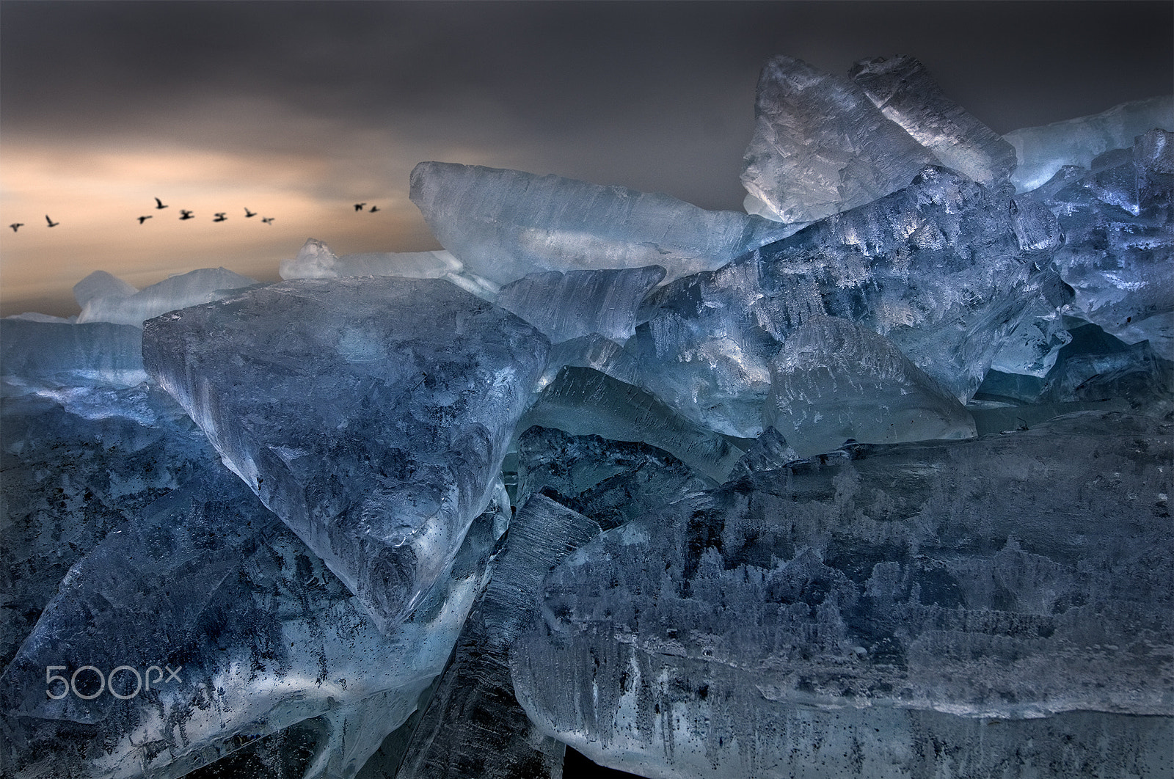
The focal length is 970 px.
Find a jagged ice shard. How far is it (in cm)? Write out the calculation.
Position in the image: (864, 279)
Endpoints: (635, 357), (1058, 237)
Apparent span = √((1058 - 635)² + (357 - 237)²) = 440 px
Real span ≈ 95.0 cm
Depth = focal length × real span / apparent span = 970 × 95.0 / 440 = 209.4 cm
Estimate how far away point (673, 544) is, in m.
1.52
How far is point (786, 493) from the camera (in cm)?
158.0
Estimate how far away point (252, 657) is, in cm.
160.9
